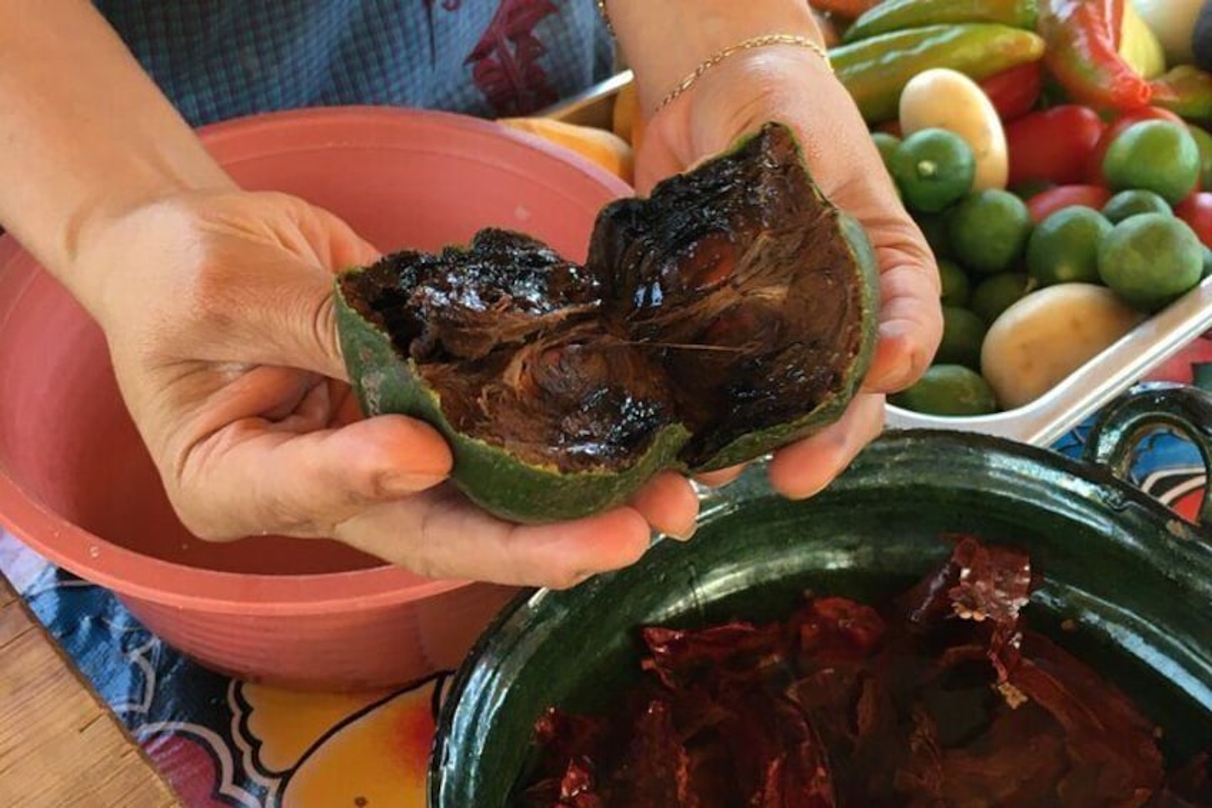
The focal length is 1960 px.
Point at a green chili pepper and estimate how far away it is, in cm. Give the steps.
Location: (926, 52)
Endpoints: (838, 77), (1038, 37)
Size in the image = √((1038 - 838)² + (77 - 37)²) = 204 px
Real size ≈ 10.0 cm
Depth = focal length × real size / size in the image = 1960 × 10.0 / 204 = 96.1 cm
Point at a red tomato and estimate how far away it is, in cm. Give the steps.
Location: (1052, 143)
Endpoints: (1011, 165), (1101, 120)
Size in the image = √((1101 - 1011)² + (165 - 120)²) = 101 px
Real size ≈ 4.9 cm
Depth = focal length × real size / size in the image = 1960 × 4.9 / 101 = 95.1 cm
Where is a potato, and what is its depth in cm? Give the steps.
Location: (1051, 338)
Endpoints: (985, 378), (1118, 298)
Size in the image = √((1118 - 985)² + (378 - 298)²) = 155 px
Real size ≈ 6.7 cm
Depth = focal length × real size / size in the image = 1960 × 6.7 / 155 = 84.7 cm
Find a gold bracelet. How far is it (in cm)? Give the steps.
Location: (738, 49)
Endpoints: (655, 109), (821, 46)
Size in the image = √((821 - 655)² + (109 - 46)²) = 178 px
Real size ≈ 6.7 cm
Depth = focal length × real size / size in the image = 1960 × 6.7 / 178 = 73.8 cm
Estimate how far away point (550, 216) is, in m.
0.798
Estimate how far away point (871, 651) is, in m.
0.673
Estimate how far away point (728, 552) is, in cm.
67.9
